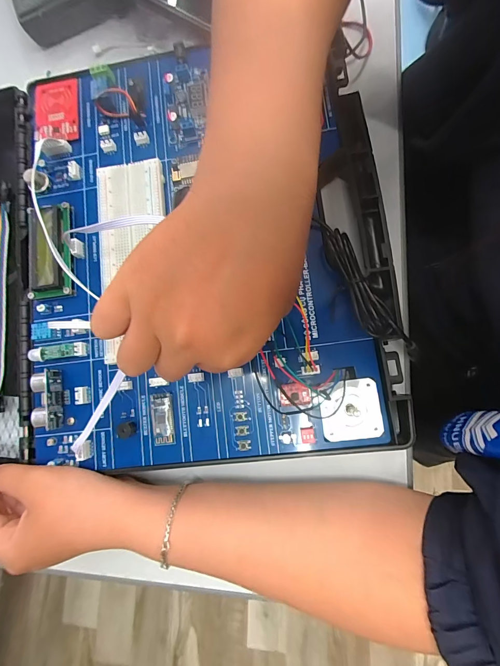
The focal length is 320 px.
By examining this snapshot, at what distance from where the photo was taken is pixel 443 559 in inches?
7.40

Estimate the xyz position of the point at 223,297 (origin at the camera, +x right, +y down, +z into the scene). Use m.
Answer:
(-0.012, -0.016, 0.143)

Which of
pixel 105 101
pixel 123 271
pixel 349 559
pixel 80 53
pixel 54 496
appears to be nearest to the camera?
pixel 123 271

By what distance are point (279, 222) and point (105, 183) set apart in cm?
20.0

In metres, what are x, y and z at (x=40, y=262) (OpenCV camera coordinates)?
(-0.168, -0.057, 0.259)

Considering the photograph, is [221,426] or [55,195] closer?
[221,426]

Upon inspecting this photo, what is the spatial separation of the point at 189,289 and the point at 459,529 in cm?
22.3

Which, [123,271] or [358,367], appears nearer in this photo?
[123,271]

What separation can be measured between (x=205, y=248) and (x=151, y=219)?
0.08 metres

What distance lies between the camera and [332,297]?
24.7 centimetres

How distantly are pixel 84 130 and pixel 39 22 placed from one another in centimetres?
14.8

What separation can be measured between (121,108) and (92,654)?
1147 millimetres

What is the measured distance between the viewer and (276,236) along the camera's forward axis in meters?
0.14

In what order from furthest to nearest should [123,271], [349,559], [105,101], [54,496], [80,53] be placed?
[80,53]
[105,101]
[54,496]
[349,559]
[123,271]

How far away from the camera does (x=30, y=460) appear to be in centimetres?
24.9

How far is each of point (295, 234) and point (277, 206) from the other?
0.02 meters

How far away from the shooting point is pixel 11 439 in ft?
0.90

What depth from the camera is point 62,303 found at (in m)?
0.27

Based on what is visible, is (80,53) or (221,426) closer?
(221,426)

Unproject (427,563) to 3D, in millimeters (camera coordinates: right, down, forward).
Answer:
(104, 135, 189)

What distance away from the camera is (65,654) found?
2.817 ft

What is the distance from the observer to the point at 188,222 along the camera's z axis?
14.2 cm

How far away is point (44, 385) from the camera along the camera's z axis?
0.788 ft
